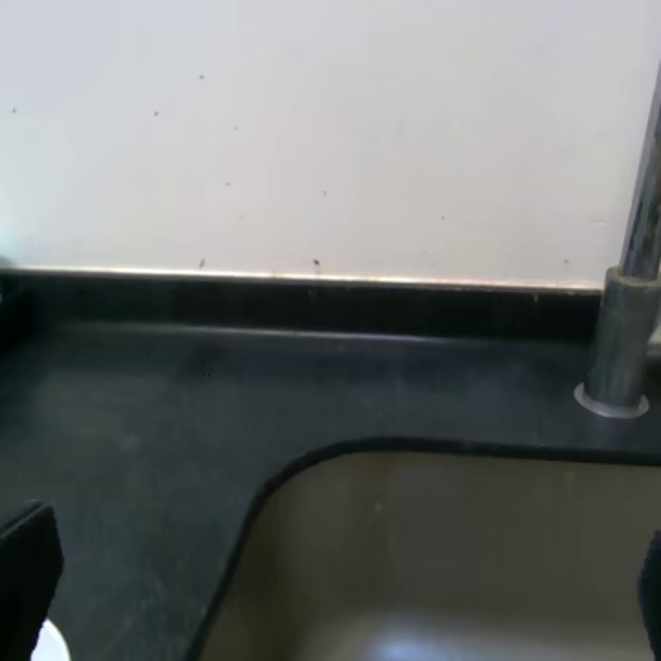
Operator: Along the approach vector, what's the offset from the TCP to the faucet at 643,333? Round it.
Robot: Along where the gripper points, the separation between its tips and the faucet at 643,333 is 26 cm.
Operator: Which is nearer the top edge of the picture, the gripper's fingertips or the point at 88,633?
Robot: The gripper's fingertips are nearer the top of the picture than the point at 88,633.
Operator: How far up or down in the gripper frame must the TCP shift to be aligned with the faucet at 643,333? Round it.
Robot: In the gripper's own frame, the vertical correction needed to align with the faucet at 643,333 is 10 cm down.
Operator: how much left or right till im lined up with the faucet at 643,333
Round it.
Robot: With respect to the gripper tips, the lateral displacement of the faucet at 643,333 is 18 cm to the right.
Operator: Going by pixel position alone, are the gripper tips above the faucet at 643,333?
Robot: No.
